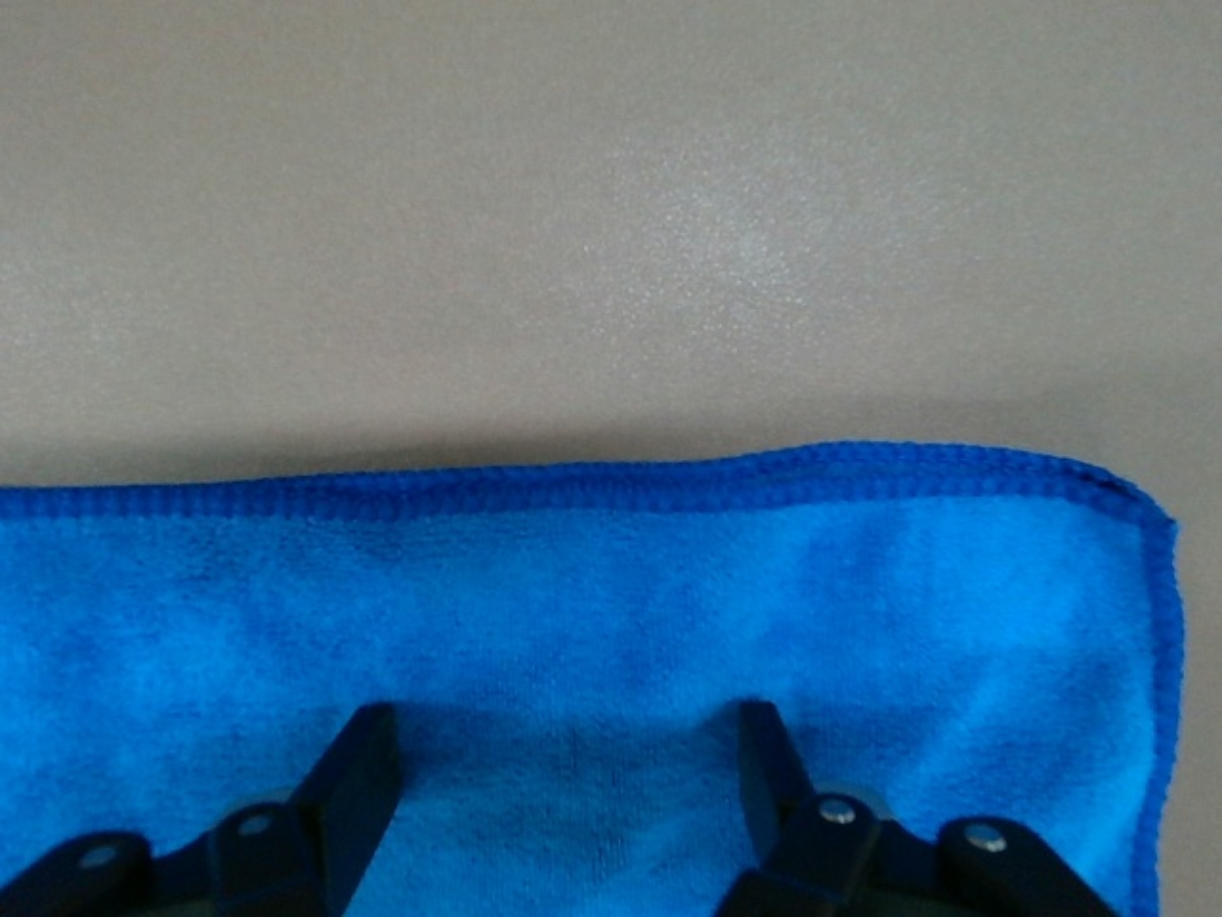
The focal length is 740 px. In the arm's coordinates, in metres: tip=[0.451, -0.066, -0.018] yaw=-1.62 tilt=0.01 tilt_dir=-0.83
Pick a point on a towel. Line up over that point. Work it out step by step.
Towel: pixel (957, 621)
Spot straight below the gripper: (567, 730)
Offset right in the image ≈ 0.076 m
Offset up in the image ≈ 0.031 m
Image right, in the arm's axes = (cos(yaw), sin(yaw)) = (cos(-1.62), sin(-1.62)) = (-0.049, -0.999)
Image up, in the arm's axes = (-sin(yaw), cos(yaw)) = (0.999, -0.049)
Move = offset right × image right + offset up × image up = 0.076 × (-0.049, -0.999) + 0.031 × (0.999, -0.049) = (0.027, -0.077) m
New position = tip + move = (0.451, -0.066) + (0.027, -0.077) = (0.478, -0.143) m
Distance to move = √(0.027² + (-0.077)²) = 0.082 m
Lined up before the move (within 0.02 m)? 0.082 ≥ 0.02, so no
